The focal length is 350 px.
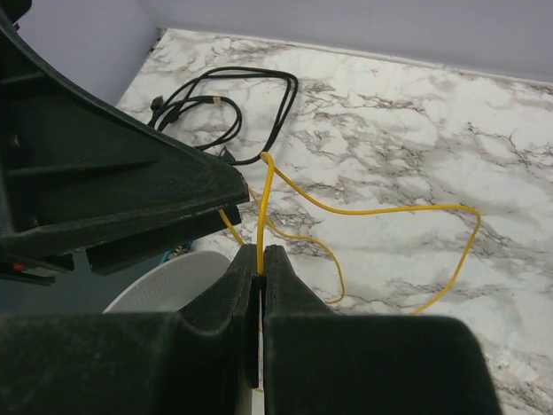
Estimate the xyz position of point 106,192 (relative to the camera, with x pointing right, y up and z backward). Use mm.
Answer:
(-63, 5, -130)

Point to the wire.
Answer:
(383, 211)

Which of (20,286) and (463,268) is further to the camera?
(20,286)

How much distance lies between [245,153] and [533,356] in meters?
0.456

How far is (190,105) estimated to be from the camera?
0.642 m

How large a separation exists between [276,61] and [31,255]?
1.937 ft

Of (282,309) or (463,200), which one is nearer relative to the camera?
(282,309)

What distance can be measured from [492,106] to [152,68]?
2.081ft

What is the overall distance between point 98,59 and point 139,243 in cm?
69.3

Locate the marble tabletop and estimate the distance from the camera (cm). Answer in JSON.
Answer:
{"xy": [436, 109], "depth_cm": 49.5}

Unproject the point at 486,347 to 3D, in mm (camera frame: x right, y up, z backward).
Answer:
(230, -153, -374)

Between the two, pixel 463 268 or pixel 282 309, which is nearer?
pixel 282 309

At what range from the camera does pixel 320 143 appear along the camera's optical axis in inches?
21.08

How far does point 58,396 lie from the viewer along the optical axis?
30 mm

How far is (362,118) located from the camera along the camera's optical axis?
528 millimetres

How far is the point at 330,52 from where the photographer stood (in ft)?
1.956

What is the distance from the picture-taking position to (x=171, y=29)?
0.762 m

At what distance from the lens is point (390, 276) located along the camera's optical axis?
433 mm

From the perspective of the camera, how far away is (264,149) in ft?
1.690
